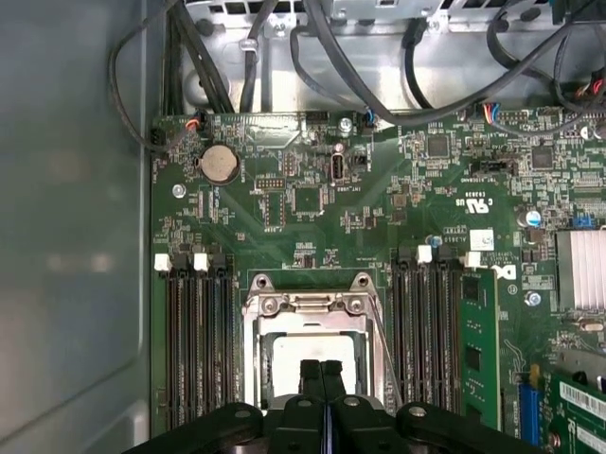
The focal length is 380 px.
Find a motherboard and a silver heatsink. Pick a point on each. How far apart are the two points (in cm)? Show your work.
Motherboard: at (426, 257), depth ≈ 18.9 cm
Silver heatsink: at (581, 248), depth ≈ 19.6 cm
Difference in the image plane ≈ 8.5 cm
Depth difference = 19.6 − 18.9 = 0.7 cm
Total distance = √(difference in the image plane² + depth difference²) = √(8.5² + 0.7²) = 8.5 cm
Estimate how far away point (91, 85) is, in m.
0.160
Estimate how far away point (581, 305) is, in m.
0.194
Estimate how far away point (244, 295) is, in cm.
20.7
